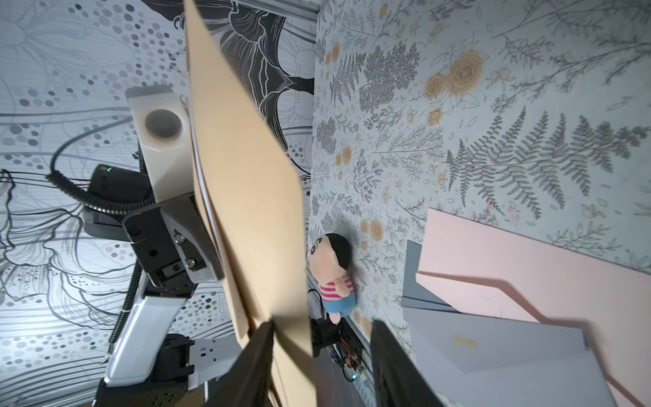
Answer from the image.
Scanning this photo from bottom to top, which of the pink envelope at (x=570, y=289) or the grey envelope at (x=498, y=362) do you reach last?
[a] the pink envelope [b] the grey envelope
a
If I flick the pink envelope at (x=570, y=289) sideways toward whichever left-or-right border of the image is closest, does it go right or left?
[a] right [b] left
a
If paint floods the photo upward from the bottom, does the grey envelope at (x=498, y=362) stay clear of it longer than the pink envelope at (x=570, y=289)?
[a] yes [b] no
b
